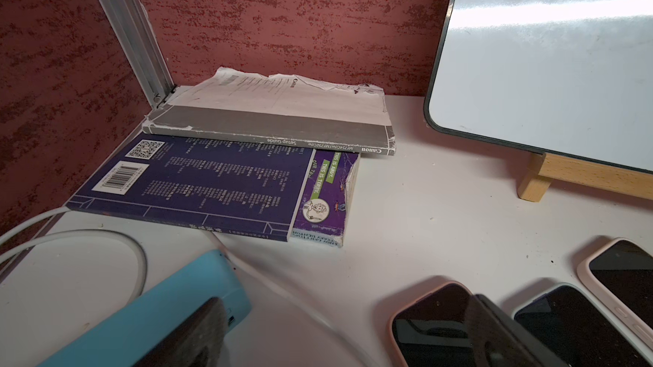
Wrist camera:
What's the approach distance from the fingertips to the wooden stand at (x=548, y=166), in millimetres? Number only. Answer: 143
What forward advance puts the fingertips level with the phone at (x=630, y=268), in millimetres? Number only. Answer: 91
Operator check: the phone at (x=630, y=268) left or right of TCP? Answer: right
what sideways move puts the gripper in line with the wooden stand, in millimetres? Answer: right by 187
